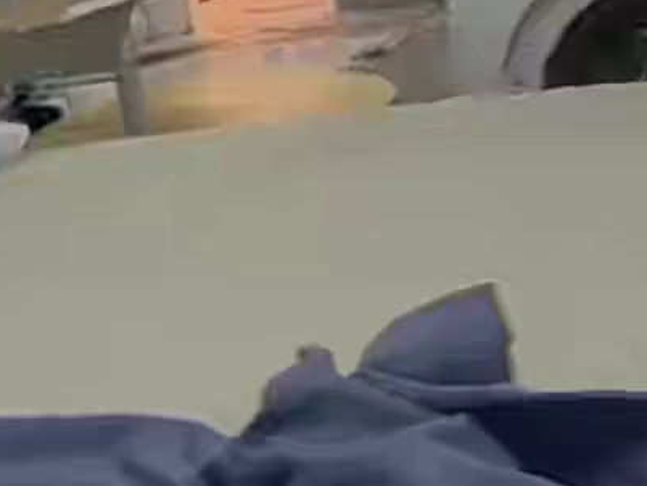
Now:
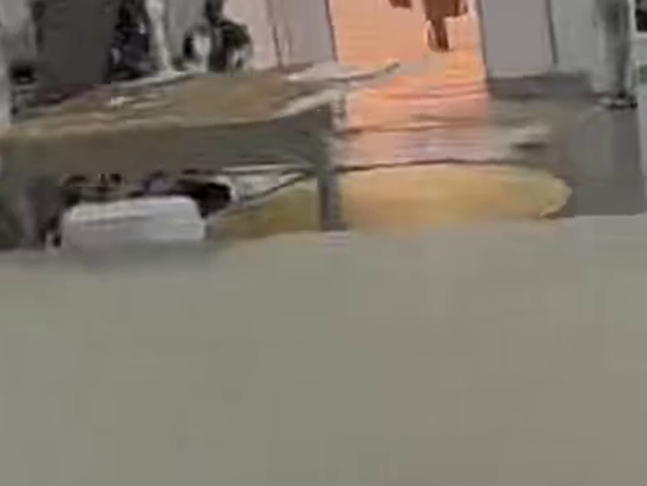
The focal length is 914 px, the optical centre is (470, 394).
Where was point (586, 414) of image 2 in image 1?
[322, 308]
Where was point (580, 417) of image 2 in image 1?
[313, 312]
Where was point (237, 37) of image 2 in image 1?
out of view
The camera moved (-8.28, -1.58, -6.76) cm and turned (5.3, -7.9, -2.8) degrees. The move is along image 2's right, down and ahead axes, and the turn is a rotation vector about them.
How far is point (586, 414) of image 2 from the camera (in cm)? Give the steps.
Same point in image 1: (322, 308)
Lens distortion: small
Without the rotation = (322, 308) rotated by (-5.3, 7.9, 2.8) degrees = (452, 389)
Disparity in x = 452 - 586 = -134 px
Pixels from centre = 452 - 470 = -18 px
Depth = (focal length * move right - pixels from centre * move ahead) / disparity = (914 * (-8.28) - (-18) * (-6.76)) / (-134) = (-7567.92 - 121.68) / (-134) = -7689.6 / (-134) = 57.4 cm
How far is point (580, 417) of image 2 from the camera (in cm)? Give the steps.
Same point in image 1: (313, 312)
Lens distortion: small
Without the rotation = (313, 312) rotated by (-5.3, 7.9, 2.8) degrees = (443, 393)
Disparity in x = 443 - 580 = -137 px
Pixels from centre = 443 - 470 = -27 px
Depth = (focal length * move right - pixels from centre * move ahead) / disparity = (914 * (-8.28) - (-27) * (-6.76)) / (-137) = (-7567.92 - 182.52) / (-137) = -7750.44 / (-137) = 56.6 cm
